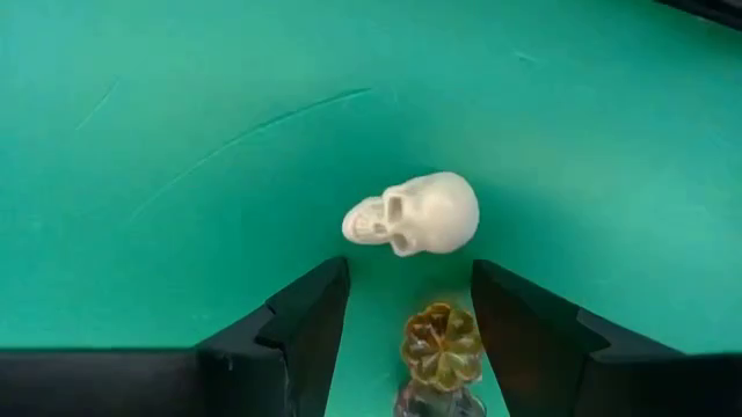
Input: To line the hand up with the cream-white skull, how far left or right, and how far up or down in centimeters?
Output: The planar move that aligns the end effector with the cream-white skull is 0.0 cm to the right and 2.1 cm up.
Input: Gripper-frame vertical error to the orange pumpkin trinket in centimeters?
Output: On the wrist cam picture, the orange pumpkin trinket is away from where the fingers aim, vertically, by 1.4 cm down.
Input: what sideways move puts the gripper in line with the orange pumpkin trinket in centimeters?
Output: Compared with the fingertips, the orange pumpkin trinket sits off to the side by 0.8 cm to the right.
